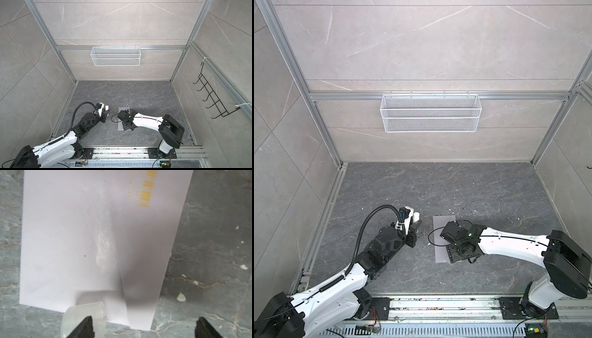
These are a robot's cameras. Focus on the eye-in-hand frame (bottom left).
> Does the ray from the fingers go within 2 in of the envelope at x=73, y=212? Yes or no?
no
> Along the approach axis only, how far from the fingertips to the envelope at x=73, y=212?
1.5 in
